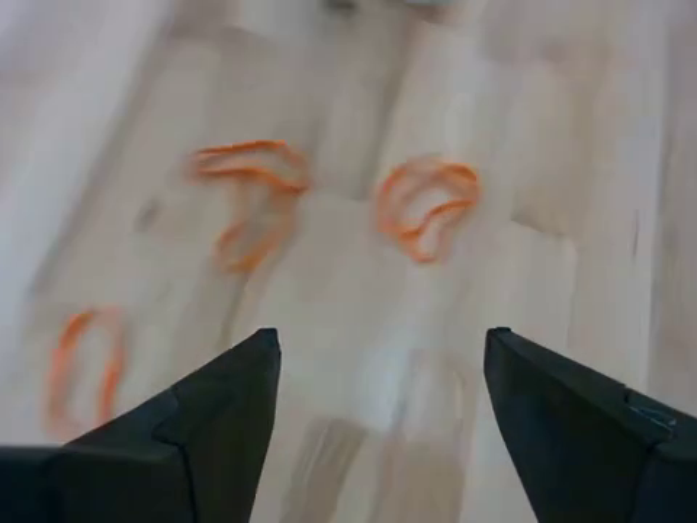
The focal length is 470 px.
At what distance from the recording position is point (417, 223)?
0.291 meters

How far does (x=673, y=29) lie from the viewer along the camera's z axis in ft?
1.160

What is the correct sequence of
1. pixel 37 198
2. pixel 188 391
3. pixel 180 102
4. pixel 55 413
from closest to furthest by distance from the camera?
pixel 188 391, pixel 55 413, pixel 37 198, pixel 180 102

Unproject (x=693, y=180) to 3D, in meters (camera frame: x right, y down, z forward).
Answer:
(0.226, -0.053, 0.309)

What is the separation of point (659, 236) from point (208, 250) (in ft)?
0.915

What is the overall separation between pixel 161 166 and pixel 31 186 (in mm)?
81

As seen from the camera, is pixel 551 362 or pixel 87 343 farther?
pixel 87 343

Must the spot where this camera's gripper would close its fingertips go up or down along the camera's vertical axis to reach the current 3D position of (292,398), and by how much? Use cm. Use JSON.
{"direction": "down", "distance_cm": 5.4}

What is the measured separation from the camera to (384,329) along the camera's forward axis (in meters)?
0.268

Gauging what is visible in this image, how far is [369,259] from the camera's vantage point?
0.924 ft

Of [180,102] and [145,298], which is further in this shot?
[180,102]

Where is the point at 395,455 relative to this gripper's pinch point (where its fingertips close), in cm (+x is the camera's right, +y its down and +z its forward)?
(1.6, 8.1, 13.6)

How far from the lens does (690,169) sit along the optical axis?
1.025 ft

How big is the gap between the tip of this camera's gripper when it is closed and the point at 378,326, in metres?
0.160

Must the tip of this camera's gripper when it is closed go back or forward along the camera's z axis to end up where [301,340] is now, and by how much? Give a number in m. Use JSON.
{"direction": "forward", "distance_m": 0.154}

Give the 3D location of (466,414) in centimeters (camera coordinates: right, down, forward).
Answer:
(6.4, 8.3, 25.4)

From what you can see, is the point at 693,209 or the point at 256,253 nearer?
the point at 256,253

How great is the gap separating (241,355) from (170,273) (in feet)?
0.664

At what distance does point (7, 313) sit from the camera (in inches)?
10.33

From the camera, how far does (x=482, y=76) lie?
332 mm

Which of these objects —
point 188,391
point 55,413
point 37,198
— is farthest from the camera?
point 37,198

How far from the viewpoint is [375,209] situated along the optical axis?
0.293 meters

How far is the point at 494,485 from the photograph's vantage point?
0.242 meters

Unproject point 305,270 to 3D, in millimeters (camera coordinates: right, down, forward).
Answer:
(-25, 6, 278)

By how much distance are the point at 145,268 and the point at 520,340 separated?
23.5cm

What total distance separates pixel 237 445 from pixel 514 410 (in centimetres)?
5.3

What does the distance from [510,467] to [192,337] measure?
0.607ft
